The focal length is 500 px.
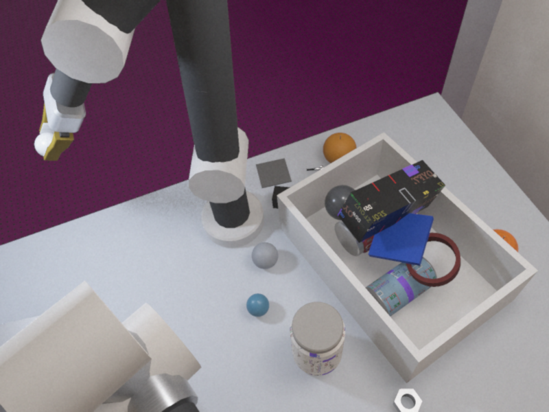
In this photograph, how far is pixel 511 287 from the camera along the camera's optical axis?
0.808 metres

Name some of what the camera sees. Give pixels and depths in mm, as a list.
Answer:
- ball (257, 305): 904 mm
- box (390, 200): 846 mm

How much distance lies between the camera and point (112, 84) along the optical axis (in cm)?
242.6

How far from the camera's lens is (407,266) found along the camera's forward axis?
0.871 meters

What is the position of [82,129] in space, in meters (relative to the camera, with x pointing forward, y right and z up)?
(2.272, -0.872, 0.347)

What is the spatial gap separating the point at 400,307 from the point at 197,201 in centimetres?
47.9

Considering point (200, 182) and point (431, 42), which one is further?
point (431, 42)

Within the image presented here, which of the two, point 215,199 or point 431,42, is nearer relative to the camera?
point 215,199

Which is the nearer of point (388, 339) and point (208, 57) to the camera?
point (208, 57)

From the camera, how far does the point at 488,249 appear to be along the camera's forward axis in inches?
34.83

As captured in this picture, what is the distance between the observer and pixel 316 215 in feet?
3.433

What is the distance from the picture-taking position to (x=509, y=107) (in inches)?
46.32

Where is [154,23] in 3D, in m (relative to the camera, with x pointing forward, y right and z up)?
(2.676, -0.639, 0.976)

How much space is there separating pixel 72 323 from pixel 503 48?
1.078m

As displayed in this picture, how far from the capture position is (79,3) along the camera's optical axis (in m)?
0.595

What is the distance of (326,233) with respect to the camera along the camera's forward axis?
1021 mm

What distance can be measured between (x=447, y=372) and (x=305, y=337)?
0.891 feet

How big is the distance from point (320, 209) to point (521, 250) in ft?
1.307
